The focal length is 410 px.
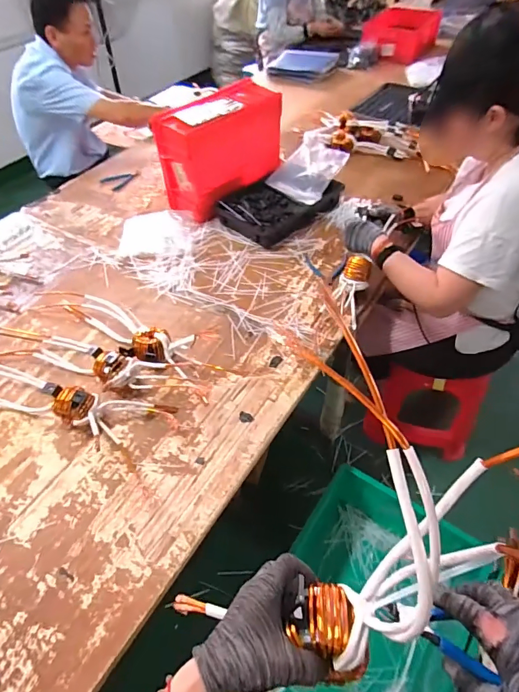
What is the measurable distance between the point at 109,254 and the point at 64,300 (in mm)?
204

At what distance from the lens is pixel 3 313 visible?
3.642 ft

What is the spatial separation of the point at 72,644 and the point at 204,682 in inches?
16.71

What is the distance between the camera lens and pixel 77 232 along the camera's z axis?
132.5 cm

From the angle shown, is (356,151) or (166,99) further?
(166,99)

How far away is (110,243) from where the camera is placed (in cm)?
128.0

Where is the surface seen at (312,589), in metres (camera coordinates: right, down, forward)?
(0.051, 0.233, 0.397)

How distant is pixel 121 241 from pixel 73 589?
950 mm

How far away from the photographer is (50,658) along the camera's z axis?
0.624 meters

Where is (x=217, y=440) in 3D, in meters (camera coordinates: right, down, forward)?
(-0.086, 0.192, 0.842)

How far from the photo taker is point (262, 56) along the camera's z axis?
243.8 cm

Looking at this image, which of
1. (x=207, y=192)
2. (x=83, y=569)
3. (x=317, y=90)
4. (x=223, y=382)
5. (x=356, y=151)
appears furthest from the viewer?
(x=317, y=90)

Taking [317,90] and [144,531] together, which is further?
[317,90]

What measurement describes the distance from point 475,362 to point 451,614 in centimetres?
95.2

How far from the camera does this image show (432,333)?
112.0cm

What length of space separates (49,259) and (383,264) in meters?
0.961

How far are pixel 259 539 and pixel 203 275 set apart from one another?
96.5 centimetres

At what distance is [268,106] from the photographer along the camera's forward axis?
1272mm

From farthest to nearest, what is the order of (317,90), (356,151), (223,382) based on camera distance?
(317,90)
(356,151)
(223,382)

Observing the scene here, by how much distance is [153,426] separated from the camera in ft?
2.848

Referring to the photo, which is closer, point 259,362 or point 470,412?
point 259,362

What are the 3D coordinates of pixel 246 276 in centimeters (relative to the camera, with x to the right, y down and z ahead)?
(-3.5, -19.4, 114.7)

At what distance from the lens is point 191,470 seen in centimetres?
80.2
